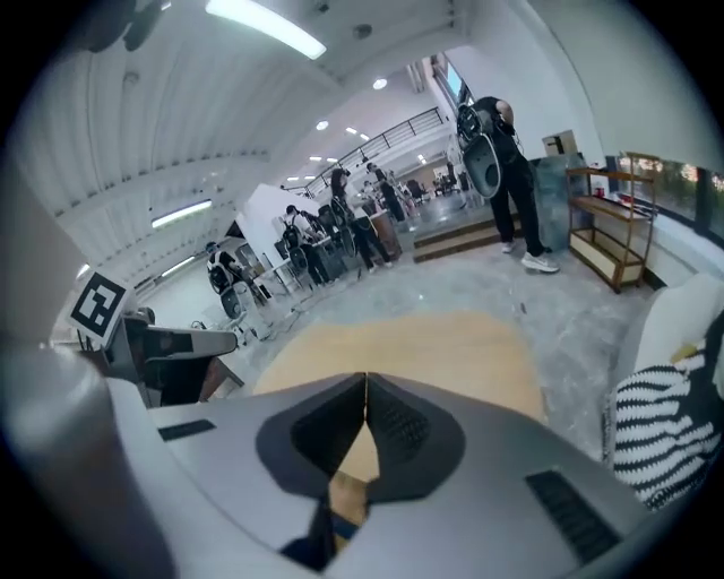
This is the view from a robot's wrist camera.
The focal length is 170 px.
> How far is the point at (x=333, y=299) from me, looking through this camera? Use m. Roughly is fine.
Approximately 2.45 metres.
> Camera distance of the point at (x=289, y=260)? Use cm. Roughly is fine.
Approximately 362 centimetres.
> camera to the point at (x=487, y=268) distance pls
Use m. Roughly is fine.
Approximately 1.36 metres.
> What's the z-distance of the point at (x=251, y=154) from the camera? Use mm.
Approximately 2254 millimetres.
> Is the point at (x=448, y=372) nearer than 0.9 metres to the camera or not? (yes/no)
Yes.
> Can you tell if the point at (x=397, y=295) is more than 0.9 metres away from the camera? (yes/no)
Yes.
